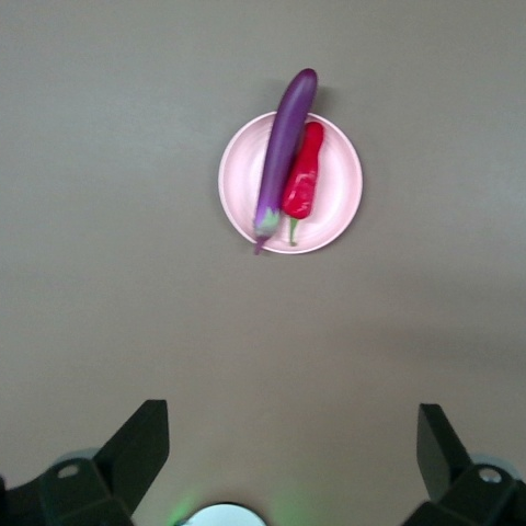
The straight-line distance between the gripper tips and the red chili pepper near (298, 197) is 43.2 centimetres.
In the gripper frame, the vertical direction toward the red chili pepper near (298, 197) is up.
